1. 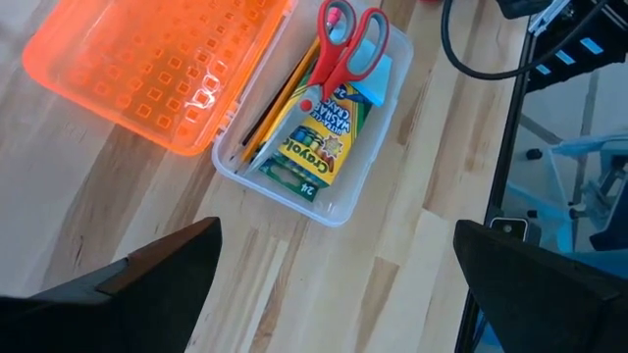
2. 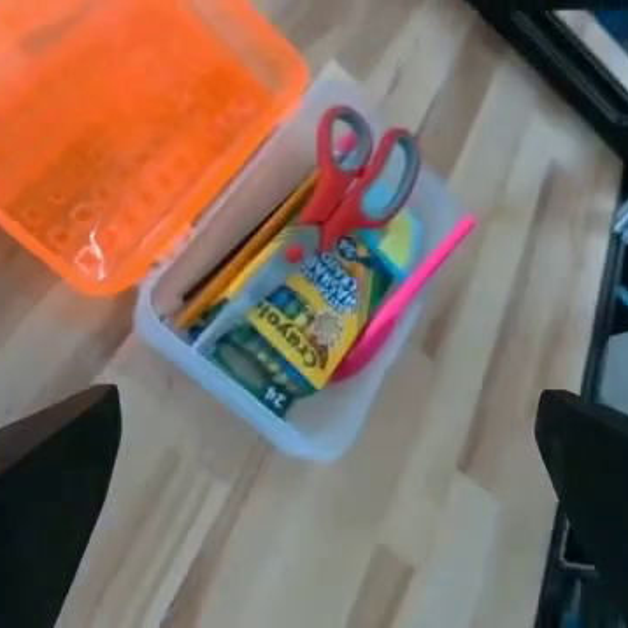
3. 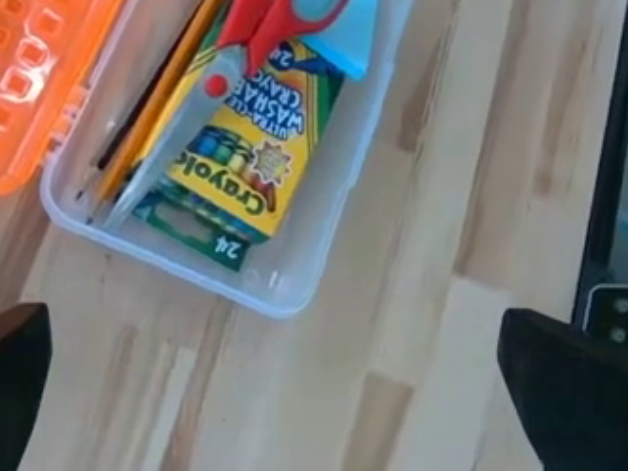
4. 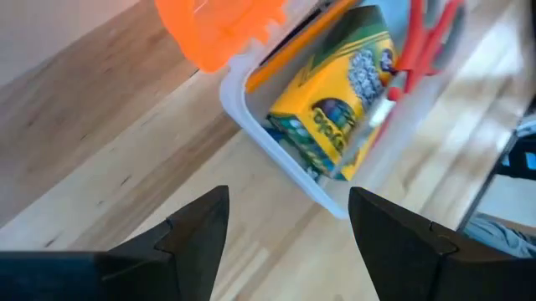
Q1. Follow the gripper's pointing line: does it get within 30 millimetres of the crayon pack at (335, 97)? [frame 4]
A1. No.

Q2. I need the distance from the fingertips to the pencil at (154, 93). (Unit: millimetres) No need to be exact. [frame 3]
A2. 212 millimetres.

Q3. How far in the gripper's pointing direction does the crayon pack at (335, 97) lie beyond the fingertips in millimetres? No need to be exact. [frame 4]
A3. 80 millimetres.

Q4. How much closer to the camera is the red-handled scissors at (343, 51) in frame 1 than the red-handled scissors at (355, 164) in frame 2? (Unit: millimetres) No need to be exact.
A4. 51 millimetres.

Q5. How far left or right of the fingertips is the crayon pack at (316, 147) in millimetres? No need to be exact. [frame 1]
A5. 10 millimetres to the left.

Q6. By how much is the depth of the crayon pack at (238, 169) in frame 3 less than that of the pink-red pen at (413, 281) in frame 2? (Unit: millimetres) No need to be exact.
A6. 62 millimetres.

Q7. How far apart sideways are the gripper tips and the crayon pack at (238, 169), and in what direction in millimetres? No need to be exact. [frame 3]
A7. 8 millimetres to the left.

